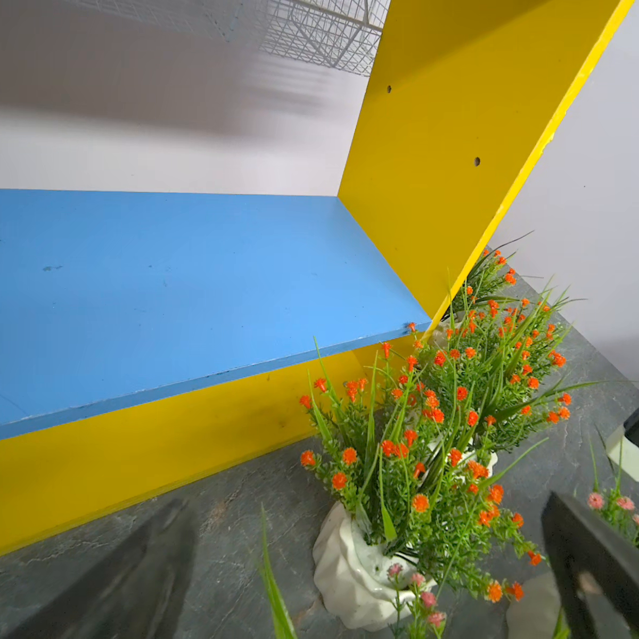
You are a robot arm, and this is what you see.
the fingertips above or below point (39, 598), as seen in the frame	above
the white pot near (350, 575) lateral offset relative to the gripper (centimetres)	0.9 to the left
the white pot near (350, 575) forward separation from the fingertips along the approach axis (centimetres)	8.0
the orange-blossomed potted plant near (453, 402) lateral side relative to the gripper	right
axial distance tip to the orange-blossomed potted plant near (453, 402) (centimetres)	14.7
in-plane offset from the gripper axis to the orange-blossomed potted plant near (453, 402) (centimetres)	6.7 to the right, then 8.6 down
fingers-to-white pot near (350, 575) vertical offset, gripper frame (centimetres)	17.0 down
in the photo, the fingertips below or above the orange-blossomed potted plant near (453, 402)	below
